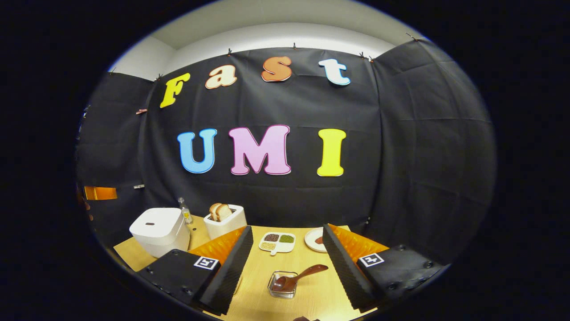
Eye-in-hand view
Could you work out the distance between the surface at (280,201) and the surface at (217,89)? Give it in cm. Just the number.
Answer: 91.6
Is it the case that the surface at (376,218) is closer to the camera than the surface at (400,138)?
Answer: No
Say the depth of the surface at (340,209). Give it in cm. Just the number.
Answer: 86.5
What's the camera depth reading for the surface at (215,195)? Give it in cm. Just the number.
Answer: 82.3
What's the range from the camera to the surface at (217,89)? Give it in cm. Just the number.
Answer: 74.0
